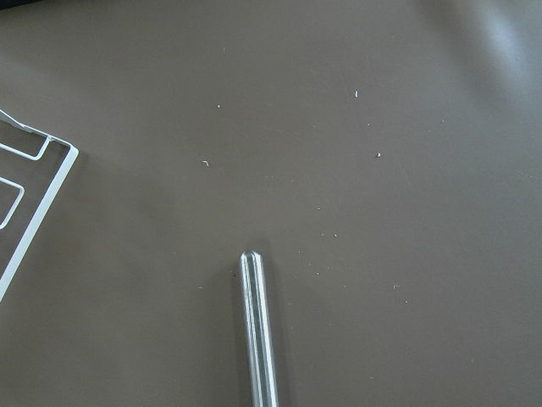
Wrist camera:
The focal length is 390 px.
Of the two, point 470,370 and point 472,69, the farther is point 472,69.
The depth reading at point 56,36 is 42.4 cm.
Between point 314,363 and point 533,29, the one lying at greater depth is point 533,29.
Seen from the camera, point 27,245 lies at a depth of 37.2 cm.
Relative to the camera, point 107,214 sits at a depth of 38.3 cm.
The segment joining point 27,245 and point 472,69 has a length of 49.5 cm.
